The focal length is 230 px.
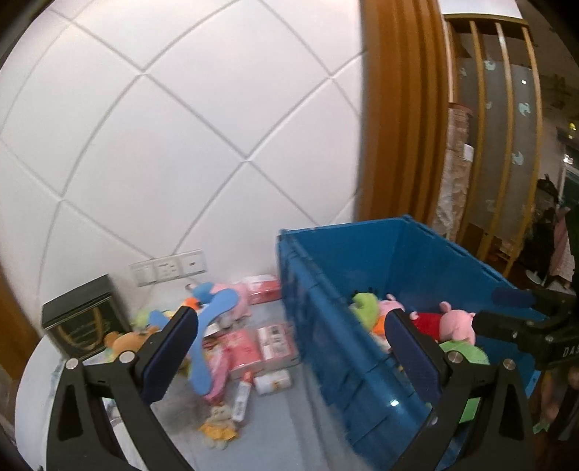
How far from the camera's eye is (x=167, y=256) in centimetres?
65.0

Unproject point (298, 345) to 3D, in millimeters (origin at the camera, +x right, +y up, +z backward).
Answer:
(23, -274, -520)

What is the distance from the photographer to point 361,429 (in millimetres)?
230

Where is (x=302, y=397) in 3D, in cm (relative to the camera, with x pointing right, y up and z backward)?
(3.0, -37.7, -43.1)

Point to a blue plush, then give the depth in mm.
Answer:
(213, 308), 505 mm

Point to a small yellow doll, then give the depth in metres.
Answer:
[220, 426], 0.333 metres

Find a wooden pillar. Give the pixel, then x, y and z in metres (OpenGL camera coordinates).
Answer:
[397,124], at (0.409, 0.427, -0.715)

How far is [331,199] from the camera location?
2.827 feet

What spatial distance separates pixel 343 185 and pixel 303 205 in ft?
0.626

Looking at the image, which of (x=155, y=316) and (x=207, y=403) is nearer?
(x=207, y=403)

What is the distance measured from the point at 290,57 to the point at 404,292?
0.843m

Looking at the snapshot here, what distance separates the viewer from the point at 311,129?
708 millimetres

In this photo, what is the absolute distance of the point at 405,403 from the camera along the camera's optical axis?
0.165m

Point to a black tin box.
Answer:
[84,315]

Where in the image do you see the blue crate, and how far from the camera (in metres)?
[364,260], 0.647 metres

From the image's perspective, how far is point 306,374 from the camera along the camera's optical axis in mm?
490

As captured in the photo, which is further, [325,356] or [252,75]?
[252,75]

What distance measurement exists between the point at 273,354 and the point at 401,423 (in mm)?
395

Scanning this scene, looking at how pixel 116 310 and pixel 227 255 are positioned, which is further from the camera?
pixel 227 255

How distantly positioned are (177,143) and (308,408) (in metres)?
0.757

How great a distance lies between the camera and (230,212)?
27.53 inches

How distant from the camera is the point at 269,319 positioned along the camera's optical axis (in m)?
0.667

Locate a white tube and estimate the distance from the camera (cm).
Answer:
(242,396), 39.8 cm
